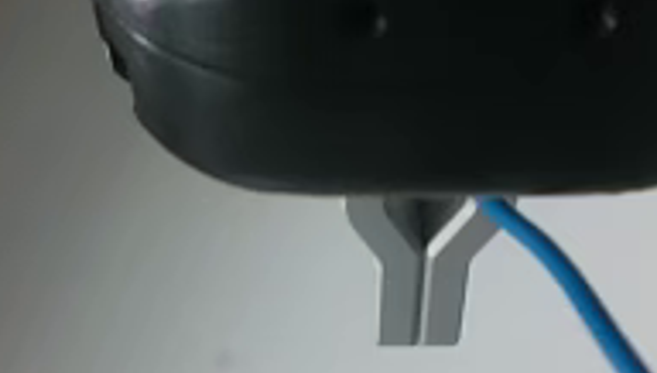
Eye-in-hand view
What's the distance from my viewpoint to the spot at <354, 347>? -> 125.7 cm
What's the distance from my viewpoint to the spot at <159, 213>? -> 161.1 cm
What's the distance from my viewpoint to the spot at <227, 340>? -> 138.1 cm
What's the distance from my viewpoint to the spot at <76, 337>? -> 156.0 cm
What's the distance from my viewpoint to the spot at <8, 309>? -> 169.4 cm
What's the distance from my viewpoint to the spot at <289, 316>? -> 134.5 cm
